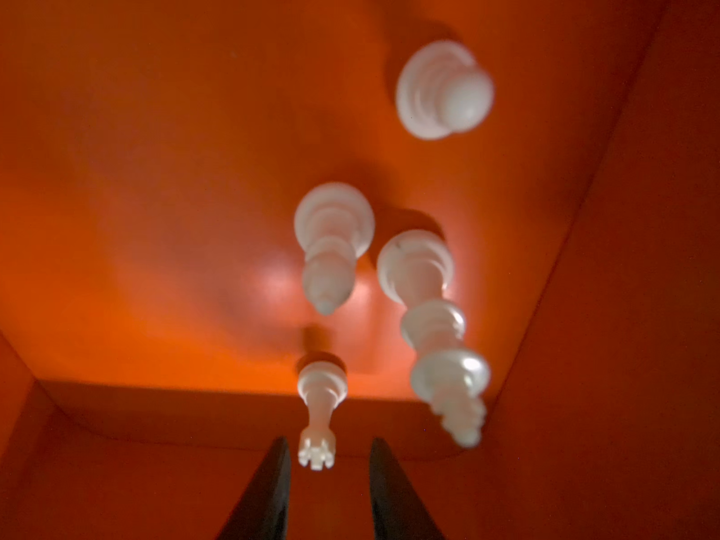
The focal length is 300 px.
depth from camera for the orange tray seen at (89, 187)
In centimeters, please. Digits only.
7.3

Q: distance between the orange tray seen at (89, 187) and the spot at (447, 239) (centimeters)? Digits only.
9.5

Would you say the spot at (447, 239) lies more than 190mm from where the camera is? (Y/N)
N

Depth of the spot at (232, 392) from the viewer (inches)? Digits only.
4.4

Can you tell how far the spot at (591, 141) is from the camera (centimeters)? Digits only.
7.1

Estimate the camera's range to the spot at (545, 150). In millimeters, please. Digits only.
72

